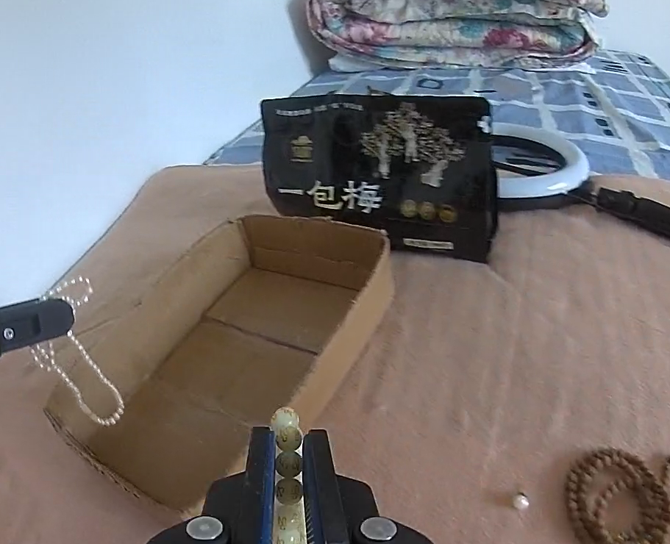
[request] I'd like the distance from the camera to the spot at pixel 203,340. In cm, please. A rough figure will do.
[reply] roughly 38 centimeters
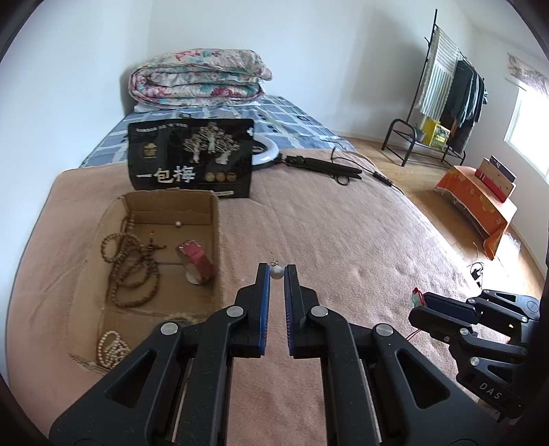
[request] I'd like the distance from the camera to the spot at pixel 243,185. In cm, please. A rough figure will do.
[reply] roughly 39 centimeters
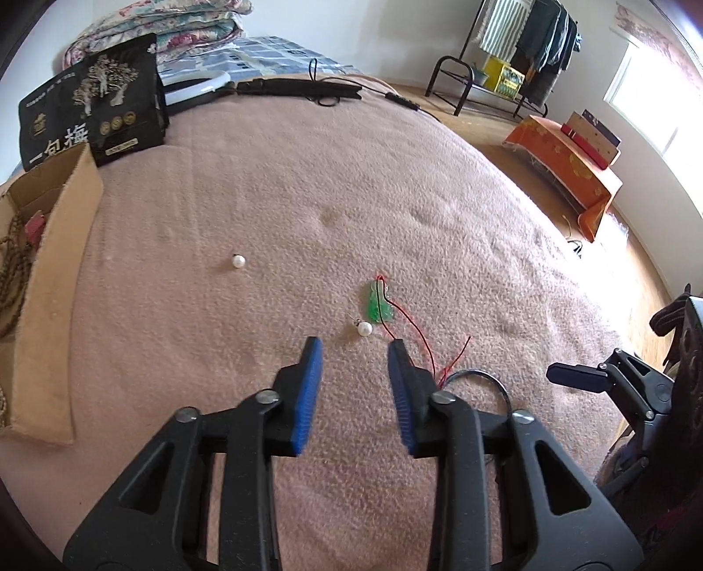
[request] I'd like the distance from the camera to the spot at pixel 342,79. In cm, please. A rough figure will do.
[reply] roughly 43 centimeters
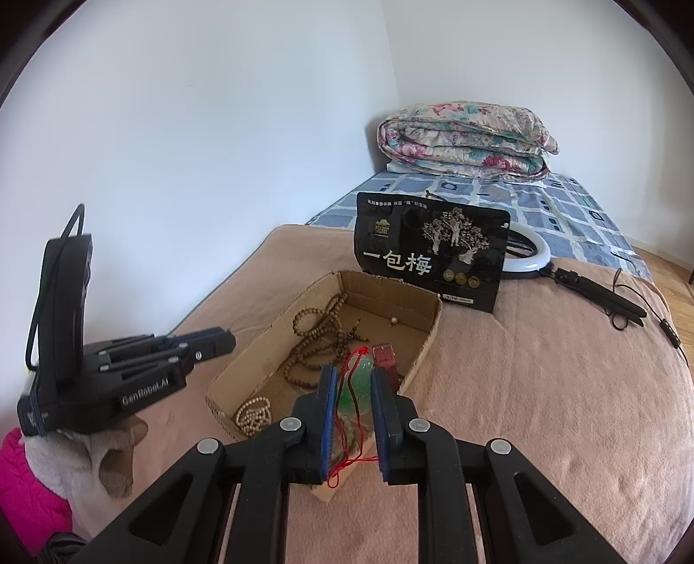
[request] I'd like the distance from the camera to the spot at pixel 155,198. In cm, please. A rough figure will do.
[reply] roughly 38 centimeters
